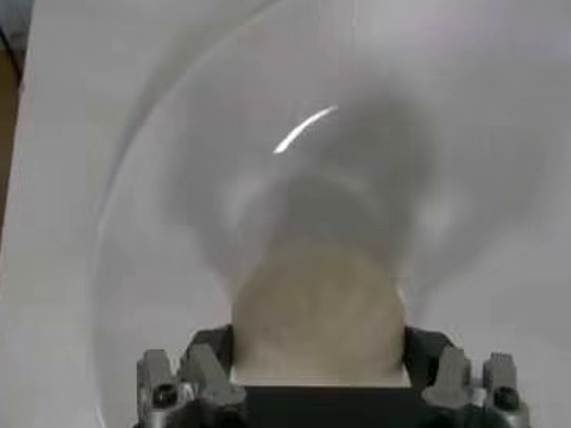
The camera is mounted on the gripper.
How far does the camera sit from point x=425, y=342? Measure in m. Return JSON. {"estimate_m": 0.214}
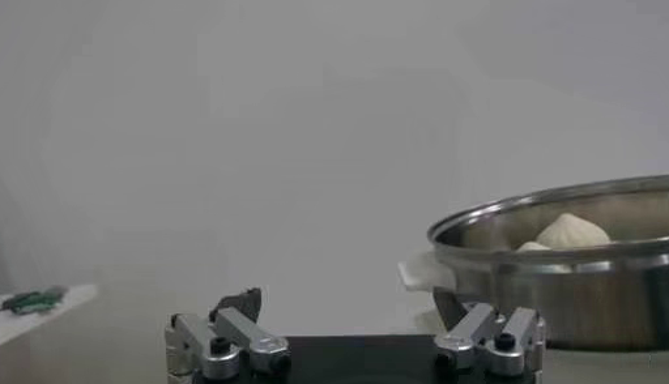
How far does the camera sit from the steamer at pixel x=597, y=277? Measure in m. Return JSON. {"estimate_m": 0.284}
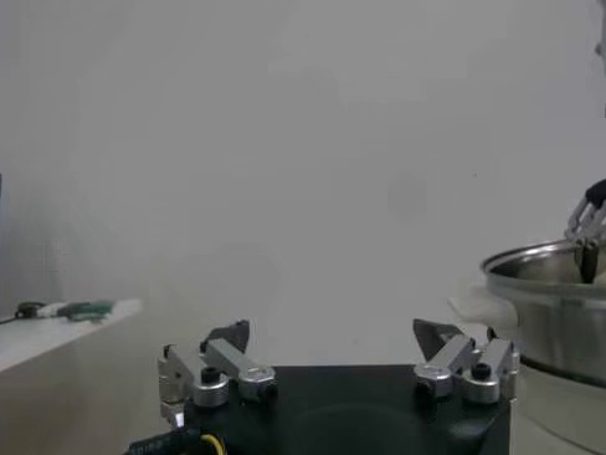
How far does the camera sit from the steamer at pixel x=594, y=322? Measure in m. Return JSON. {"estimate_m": 0.275}
